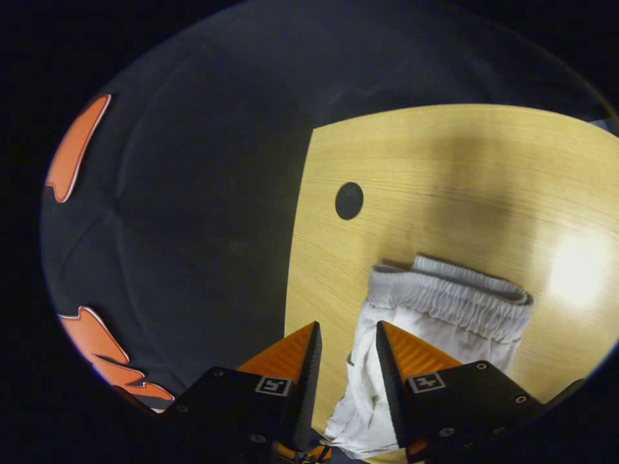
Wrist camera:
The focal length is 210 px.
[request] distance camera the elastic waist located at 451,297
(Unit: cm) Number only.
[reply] 14.5
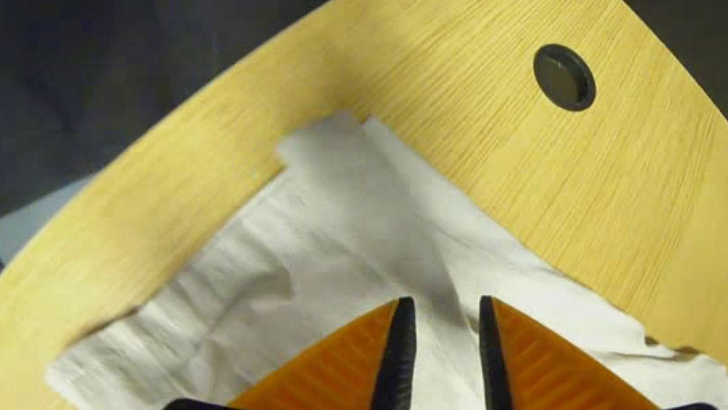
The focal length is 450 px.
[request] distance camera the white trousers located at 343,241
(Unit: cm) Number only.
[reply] 20.6
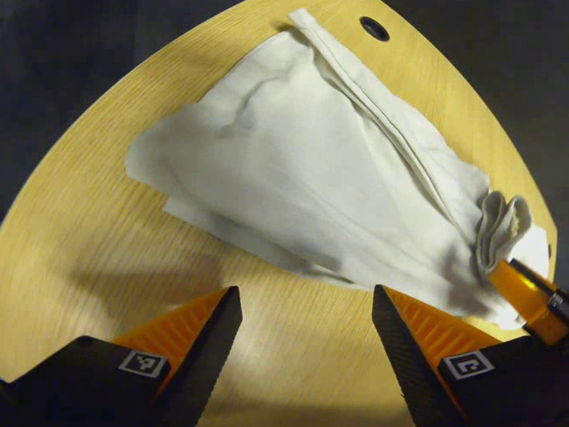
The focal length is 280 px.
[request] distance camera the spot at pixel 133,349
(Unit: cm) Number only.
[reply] 7.5
